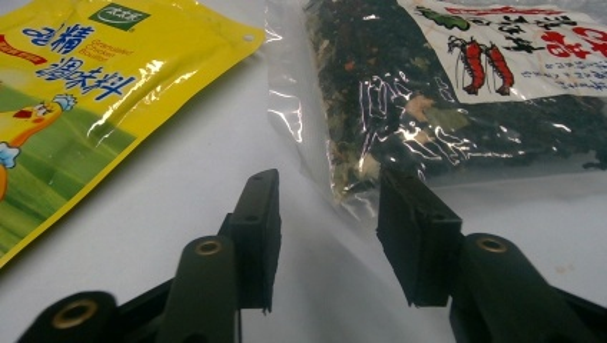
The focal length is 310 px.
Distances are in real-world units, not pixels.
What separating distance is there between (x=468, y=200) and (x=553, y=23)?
12.9 cm

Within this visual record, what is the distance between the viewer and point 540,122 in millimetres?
132

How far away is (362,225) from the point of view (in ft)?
0.423

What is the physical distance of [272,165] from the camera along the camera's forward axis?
14.5cm

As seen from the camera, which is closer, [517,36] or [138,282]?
[138,282]

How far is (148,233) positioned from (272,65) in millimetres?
119

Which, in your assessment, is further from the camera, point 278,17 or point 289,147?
point 278,17

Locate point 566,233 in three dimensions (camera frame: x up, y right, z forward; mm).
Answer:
(-27, 112, 132)

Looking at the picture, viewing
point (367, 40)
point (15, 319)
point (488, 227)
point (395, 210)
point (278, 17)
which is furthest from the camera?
point (278, 17)

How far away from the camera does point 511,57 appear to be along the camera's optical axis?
0.153 meters

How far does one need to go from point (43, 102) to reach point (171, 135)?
0.176ft

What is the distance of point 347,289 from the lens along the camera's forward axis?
0.114 metres

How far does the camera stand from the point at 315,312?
109 mm

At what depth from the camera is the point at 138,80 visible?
14.5 cm

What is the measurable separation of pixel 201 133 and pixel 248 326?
0.302 ft

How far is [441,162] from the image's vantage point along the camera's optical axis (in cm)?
12.5

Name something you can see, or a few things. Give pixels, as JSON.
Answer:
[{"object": "clear seaweed bag", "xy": [458, 92]}]

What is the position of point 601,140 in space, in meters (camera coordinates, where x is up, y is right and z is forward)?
(0.013, 0.128, 0.132)
